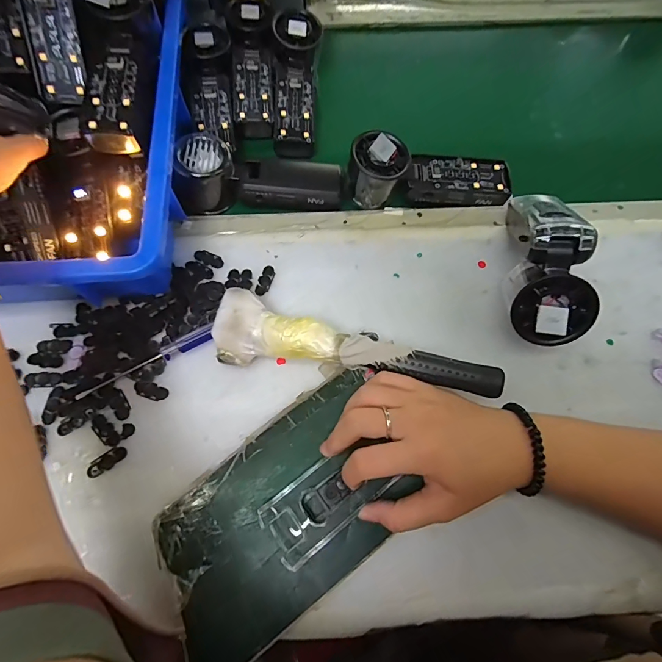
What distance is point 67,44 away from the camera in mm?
323

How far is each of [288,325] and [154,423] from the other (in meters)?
0.134

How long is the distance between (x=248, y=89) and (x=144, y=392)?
1.123 feet

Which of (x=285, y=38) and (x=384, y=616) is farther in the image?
(x=285, y=38)

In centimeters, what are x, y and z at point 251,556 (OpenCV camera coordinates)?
(-5.3, 15.0, 25.2)

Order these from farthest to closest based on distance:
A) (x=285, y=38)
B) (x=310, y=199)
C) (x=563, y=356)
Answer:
(x=285, y=38)
(x=310, y=199)
(x=563, y=356)

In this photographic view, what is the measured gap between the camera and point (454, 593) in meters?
0.258

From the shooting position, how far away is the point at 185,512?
0.847 ft

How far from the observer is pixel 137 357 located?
1.038 feet

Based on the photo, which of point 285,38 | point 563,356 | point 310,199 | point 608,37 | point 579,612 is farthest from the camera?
point 608,37

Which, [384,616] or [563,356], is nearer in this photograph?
[384,616]

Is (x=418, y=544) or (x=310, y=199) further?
(x=310, y=199)

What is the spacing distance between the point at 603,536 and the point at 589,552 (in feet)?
0.052

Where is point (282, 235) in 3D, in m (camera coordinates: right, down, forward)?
(-0.048, -0.094, 0.361)

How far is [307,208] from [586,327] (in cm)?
26.8

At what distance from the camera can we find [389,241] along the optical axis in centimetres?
36.1

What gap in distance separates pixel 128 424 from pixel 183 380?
0.053 meters

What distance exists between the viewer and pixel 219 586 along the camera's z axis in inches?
9.61

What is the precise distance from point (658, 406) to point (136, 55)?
542 millimetres

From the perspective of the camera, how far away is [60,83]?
33.3cm

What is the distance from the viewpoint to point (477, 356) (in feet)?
1.071

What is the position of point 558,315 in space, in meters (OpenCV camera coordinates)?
(0.167, -0.012, 0.271)

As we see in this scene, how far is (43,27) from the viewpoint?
1.038 feet
